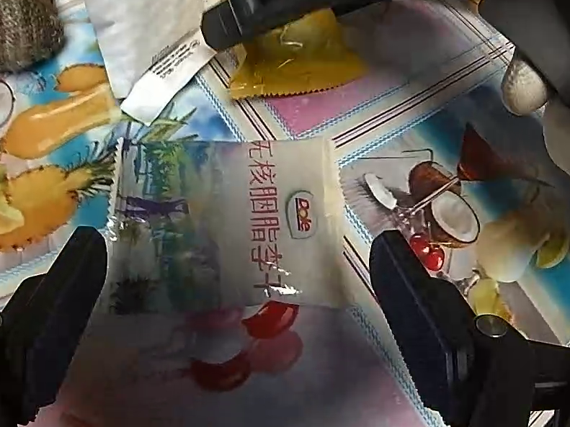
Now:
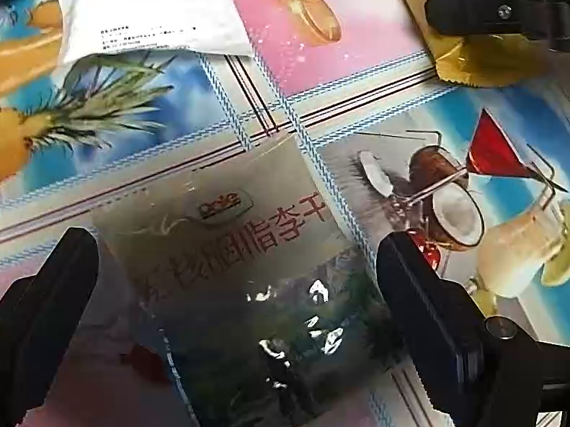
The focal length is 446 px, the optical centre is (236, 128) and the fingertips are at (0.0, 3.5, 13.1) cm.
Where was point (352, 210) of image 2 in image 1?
[364, 224]
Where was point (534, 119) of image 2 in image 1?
[513, 129]
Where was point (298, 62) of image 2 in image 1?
[303, 103]
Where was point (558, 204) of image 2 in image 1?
[543, 199]
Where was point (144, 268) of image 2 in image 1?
[191, 289]
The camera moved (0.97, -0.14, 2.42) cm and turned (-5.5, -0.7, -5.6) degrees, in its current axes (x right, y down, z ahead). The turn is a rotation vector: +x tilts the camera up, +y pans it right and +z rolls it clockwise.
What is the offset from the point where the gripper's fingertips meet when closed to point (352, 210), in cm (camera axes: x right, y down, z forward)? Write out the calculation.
Same point in image 1: (364, 224)
Lens distortion: too large to triangulate
Estimated depth ~ 14.3 cm
Right of the camera = (x - centre x) * depth / focal length = (352 - 236) * 14.3 / 446 = 3.7 cm
Down from the camera = (y - centre y) * depth / focal length = (210 - 128) * 14.3 / 446 = 2.6 cm
From the fingertips = (right, down, depth) - fingertips = (3.7, 2.6, 14.3) - (0.0, 3.5, 13.1) = (3.7, -0.9, 1.2) cm
Between the fingers? maybe
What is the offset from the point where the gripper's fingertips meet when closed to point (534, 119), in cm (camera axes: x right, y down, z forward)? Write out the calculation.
Same point in image 1: (513, 129)
Lens distortion: too large to triangulate
Estimated depth ~ 16.6 cm
Right of the camera ~ 13.2 cm
Down from the camera ~ -0.4 cm
From the fingertips = (right, down, depth) - fingertips = (13.2, -0.4, 16.6) - (0.0, 3.5, 13.1) = (13.2, -3.9, 3.5) cm
Between the fingers? no
